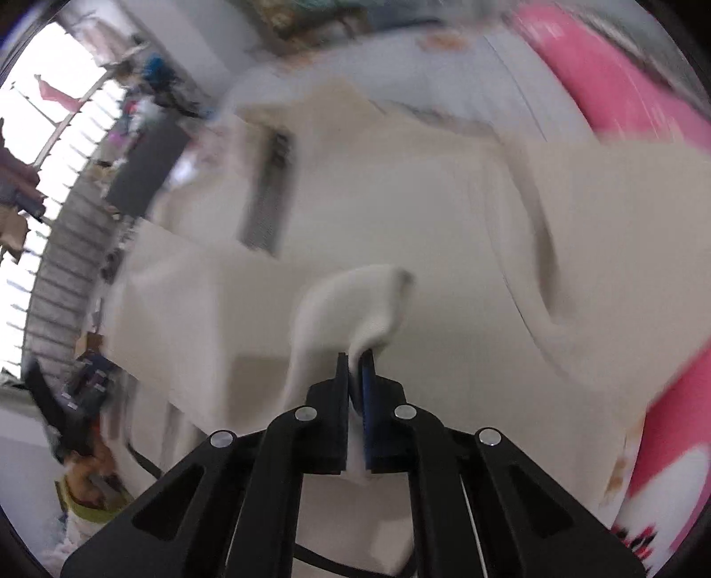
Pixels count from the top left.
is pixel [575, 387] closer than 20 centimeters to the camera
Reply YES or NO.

YES.

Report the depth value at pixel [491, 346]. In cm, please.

12.2 centimeters.

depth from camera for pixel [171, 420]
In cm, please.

19.4 centimeters.

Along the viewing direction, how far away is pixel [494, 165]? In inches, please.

6.6 inches.

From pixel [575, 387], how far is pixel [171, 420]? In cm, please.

30.4 centimeters.

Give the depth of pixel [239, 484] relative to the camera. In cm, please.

5.8 centimeters.

